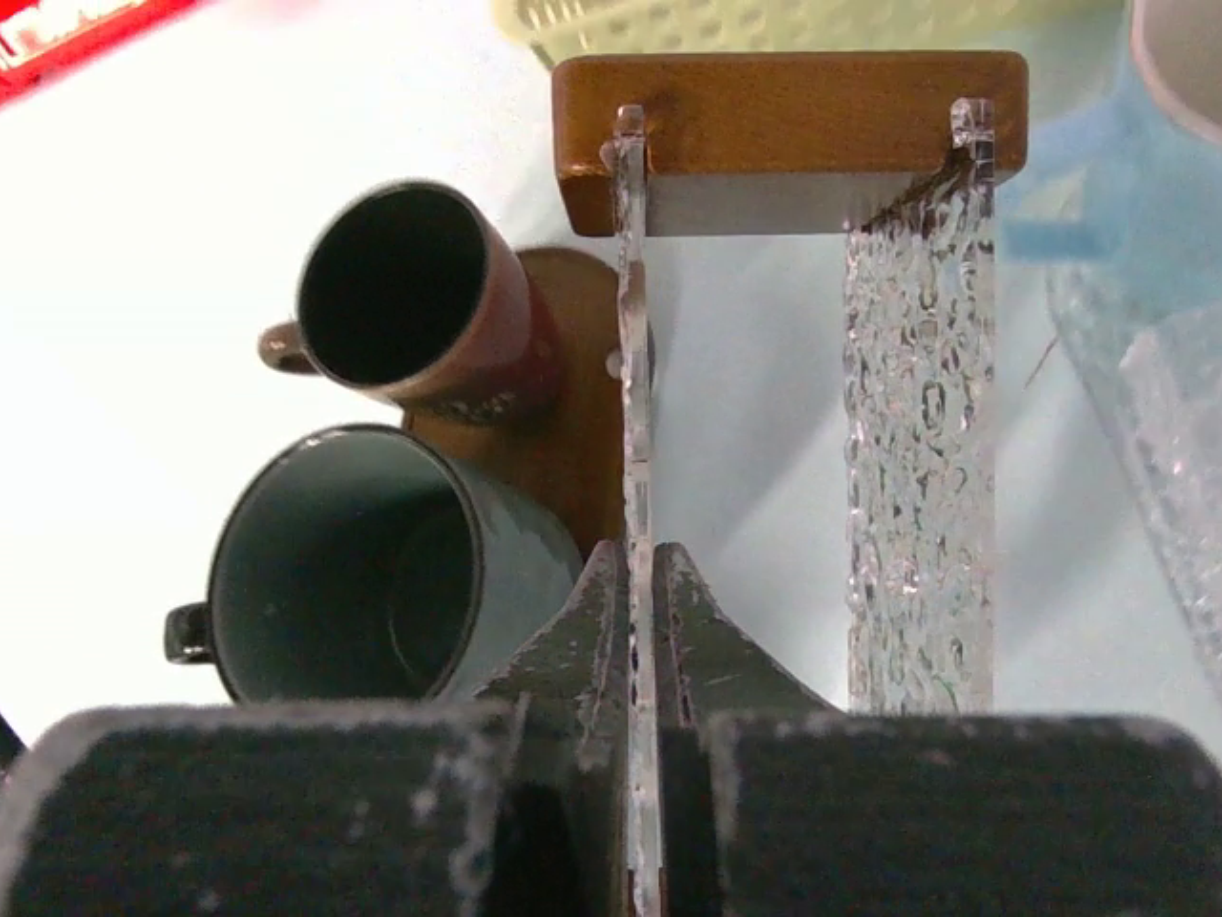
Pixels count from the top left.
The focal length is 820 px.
- How far into the scene is the small dark brown mug seen at (x=422, y=329), counting from the camera? Answer in centimetres.
- About 28.5 cm.
- What does the small dark brown mug seen at (x=422, y=329) measure across? Answer in centimetres.
- Roughly 8.3 cm.
- Which of the brown wooden end block seen at (x=793, y=138) and the dark green mug seen at (x=394, y=568) is at the greater distance from the camera?
- the dark green mug
